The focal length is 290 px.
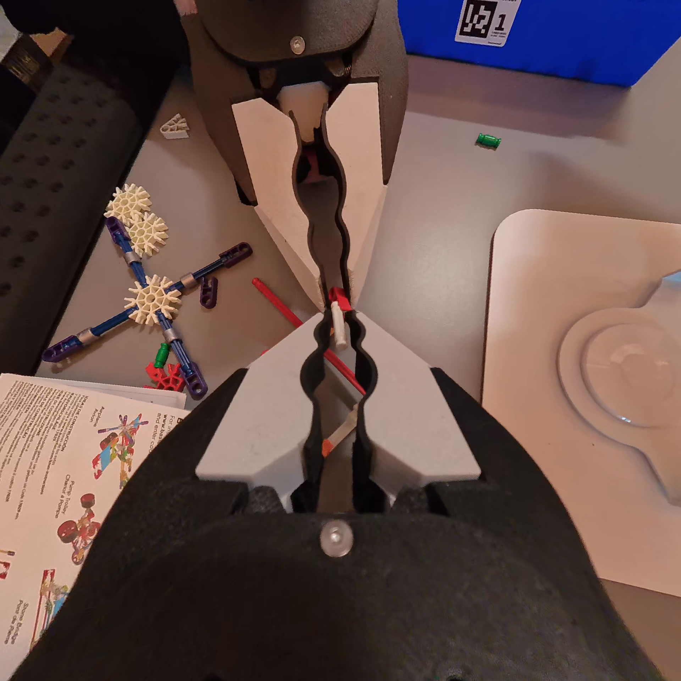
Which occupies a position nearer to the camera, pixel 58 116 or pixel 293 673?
pixel 293 673

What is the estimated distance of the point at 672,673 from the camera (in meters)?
0.144

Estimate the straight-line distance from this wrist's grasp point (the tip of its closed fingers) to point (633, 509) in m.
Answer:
0.196

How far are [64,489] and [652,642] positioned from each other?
326 mm

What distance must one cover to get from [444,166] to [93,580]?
0.284 metres

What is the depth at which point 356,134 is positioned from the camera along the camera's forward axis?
0.429 ft

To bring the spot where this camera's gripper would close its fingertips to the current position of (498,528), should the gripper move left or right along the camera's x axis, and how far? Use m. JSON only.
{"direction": "right", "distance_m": 0.030}

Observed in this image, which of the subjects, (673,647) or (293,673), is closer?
(293,673)

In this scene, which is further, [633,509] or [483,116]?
[483,116]

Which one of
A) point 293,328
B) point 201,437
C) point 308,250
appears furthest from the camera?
point 293,328

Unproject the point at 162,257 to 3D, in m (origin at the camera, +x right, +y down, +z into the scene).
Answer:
(-0.140, -0.065, 0.225)

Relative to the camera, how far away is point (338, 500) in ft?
0.570

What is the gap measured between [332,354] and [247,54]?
0.149 meters

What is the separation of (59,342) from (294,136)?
0.209 meters

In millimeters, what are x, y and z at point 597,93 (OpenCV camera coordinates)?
(213, -204, 236)

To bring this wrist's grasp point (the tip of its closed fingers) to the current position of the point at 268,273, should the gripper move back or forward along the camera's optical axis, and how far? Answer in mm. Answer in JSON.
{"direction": "forward", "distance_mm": 63}

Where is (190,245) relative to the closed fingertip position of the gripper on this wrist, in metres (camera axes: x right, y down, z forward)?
(-0.119, -0.060, 0.073)

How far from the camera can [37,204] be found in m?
0.218

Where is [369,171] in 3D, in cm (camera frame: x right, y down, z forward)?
(1.4, -8.0, 13.6)

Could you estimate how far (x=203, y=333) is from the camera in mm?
207

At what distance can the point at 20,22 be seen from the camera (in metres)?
0.250

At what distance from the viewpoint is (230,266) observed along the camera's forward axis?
21.6cm

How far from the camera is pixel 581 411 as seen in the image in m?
0.170

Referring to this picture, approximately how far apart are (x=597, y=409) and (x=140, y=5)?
0.425 m

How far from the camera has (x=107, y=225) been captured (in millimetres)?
220

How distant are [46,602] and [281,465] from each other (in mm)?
196

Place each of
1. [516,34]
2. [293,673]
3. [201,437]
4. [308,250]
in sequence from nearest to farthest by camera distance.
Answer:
[293,673], [201,437], [308,250], [516,34]
